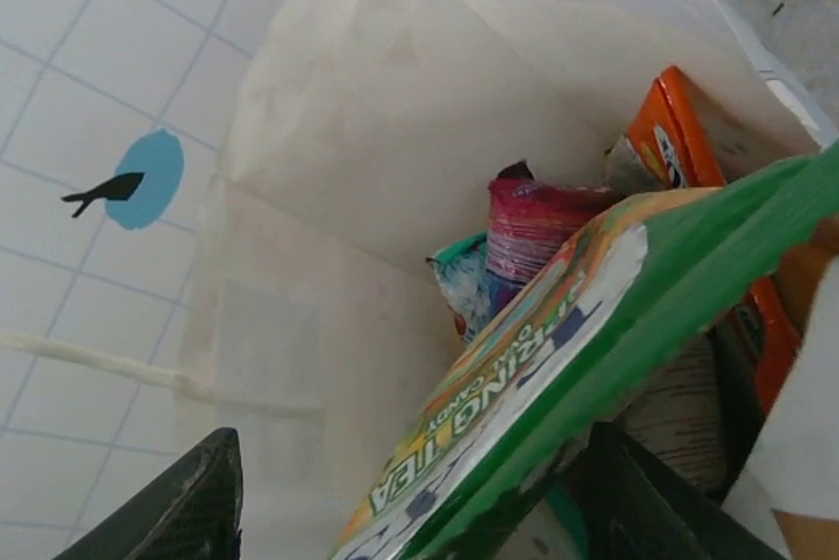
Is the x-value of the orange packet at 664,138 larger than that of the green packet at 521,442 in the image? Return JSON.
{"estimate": "yes"}
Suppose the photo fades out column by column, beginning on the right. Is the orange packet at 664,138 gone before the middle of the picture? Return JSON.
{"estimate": "yes"}
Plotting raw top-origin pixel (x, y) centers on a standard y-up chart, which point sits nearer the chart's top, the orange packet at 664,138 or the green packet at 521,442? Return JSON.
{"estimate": "the green packet"}
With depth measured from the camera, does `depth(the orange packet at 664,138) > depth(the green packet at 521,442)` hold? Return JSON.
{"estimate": "yes"}
